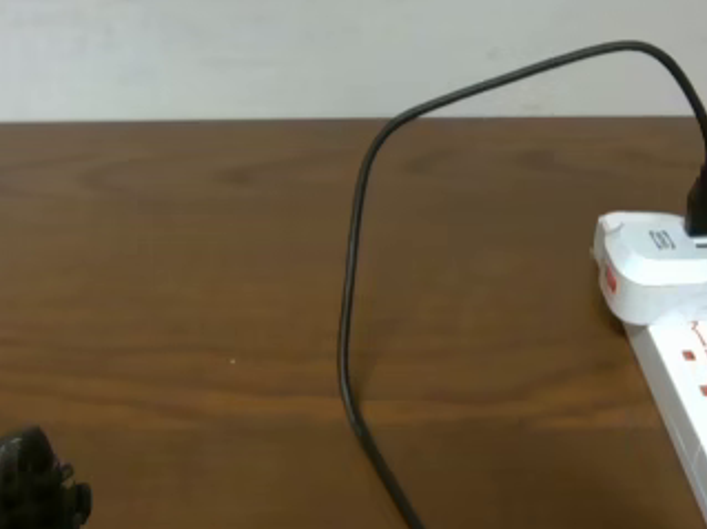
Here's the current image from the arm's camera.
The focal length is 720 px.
The distance from the camera to the spot at [360, 142] comes out to 22.2 inches.
Along the camera's viewing axis, the spot at [158, 353] is 14.6 inches out.
Weighing the spot at [91, 209] against the spot at [91, 36] for camera distance, the nearer is the spot at [91, 209].
The distance from the camera to the spot at [504, 454] comes out to 11.8 inches.
